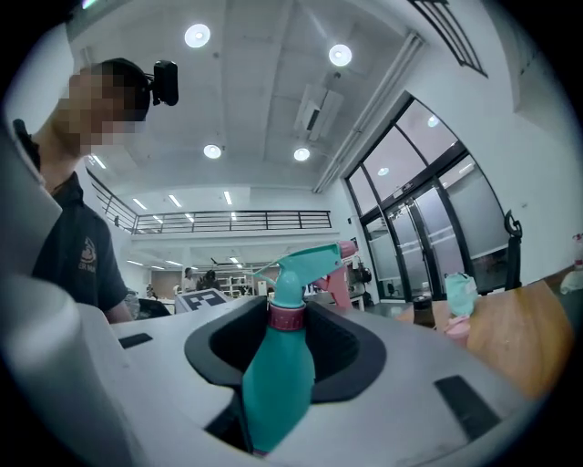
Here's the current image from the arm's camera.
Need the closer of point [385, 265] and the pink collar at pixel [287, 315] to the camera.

pink collar at pixel [287, 315]

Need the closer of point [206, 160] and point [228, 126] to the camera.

point [228, 126]

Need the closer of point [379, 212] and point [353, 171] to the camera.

point [379, 212]

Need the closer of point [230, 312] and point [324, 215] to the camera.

point [230, 312]

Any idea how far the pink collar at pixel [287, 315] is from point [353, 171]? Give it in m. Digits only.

4.57

